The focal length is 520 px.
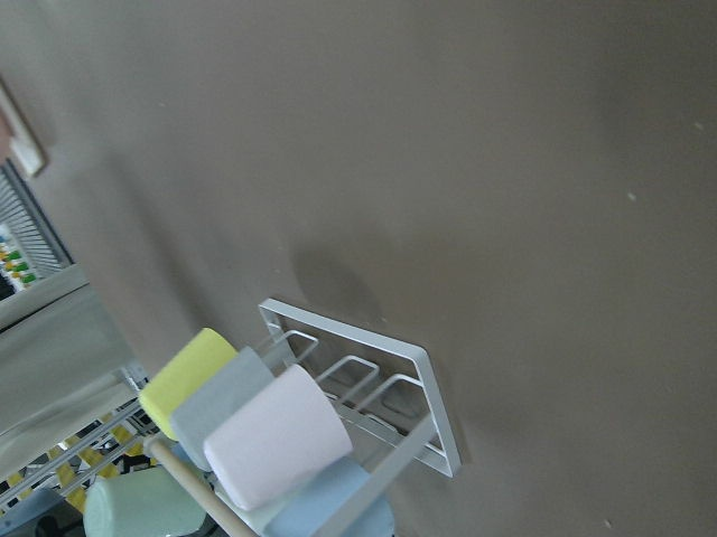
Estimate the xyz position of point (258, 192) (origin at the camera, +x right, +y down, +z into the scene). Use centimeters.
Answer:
(-8.9, -6.5, 45.4)

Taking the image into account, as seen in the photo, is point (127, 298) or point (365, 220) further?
point (127, 298)

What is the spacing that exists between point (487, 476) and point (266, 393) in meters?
0.197

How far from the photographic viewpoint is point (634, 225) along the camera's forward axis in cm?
22.4

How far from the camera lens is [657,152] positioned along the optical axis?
203 mm

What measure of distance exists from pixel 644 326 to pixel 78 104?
717 mm

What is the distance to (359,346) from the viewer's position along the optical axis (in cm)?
46.3

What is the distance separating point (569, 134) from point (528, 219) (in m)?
0.051

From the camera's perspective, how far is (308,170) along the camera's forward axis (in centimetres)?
38.1

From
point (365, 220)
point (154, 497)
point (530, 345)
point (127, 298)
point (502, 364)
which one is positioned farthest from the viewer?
point (127, 298)

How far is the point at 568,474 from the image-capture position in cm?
34.6

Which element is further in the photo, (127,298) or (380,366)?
(127,298)

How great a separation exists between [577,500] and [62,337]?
6.347 feet

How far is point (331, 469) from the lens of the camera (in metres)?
0.413

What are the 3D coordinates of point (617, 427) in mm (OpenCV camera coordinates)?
(146, 91, 292)

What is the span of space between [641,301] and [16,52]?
91.4cm

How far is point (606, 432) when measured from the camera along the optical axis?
0.301 metres

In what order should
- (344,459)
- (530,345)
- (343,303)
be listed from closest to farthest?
(530,345), (344,459), (343,303)

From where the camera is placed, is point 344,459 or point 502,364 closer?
point 502,364

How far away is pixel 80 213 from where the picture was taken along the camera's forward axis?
40.82 inches

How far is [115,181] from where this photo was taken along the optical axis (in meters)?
0.746

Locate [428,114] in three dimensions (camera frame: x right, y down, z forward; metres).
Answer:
(0.036, -0.081, 0.275)

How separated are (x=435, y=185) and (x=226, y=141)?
0.226 meters
